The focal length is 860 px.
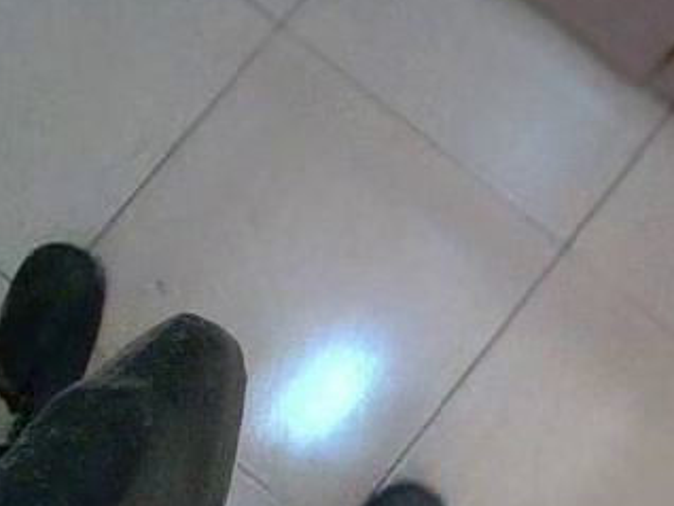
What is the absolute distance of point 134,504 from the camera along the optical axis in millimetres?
69

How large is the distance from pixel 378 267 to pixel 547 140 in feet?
0.561

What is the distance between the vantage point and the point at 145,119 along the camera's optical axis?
714 millimetres

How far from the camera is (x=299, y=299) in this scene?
0.682m

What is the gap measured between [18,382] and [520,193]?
1.329 feet

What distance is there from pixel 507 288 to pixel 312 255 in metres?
0.157

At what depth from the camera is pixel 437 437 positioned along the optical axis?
0.656 meters

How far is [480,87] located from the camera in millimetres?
692

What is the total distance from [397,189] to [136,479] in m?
0.625

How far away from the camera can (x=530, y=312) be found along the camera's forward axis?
0.663 m

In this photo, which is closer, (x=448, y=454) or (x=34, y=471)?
(x=34, y=471)

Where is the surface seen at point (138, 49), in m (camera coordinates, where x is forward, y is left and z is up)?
(0.720, 0.155, 0.161)

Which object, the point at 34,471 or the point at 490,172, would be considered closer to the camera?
the point at 34,471

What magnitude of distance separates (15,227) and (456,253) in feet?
1.144

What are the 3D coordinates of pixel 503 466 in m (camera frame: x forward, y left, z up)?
(0.648, -0.130, -0.167)

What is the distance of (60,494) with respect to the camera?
0.213 ft

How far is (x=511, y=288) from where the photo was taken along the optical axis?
2.195ft

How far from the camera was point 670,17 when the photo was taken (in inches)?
22.11

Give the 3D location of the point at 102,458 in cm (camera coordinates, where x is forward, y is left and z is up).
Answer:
(6.9, 1.8, -1.6)

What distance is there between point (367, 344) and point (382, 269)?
6.0 centimetres

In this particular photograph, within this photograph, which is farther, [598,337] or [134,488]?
[598,337]
